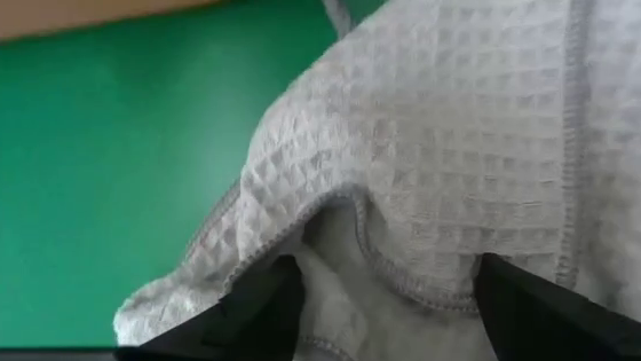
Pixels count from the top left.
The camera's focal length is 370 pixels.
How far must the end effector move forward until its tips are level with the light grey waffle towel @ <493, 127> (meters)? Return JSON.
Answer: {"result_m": 0.016}
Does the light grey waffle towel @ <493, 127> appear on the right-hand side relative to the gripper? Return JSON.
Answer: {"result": true}
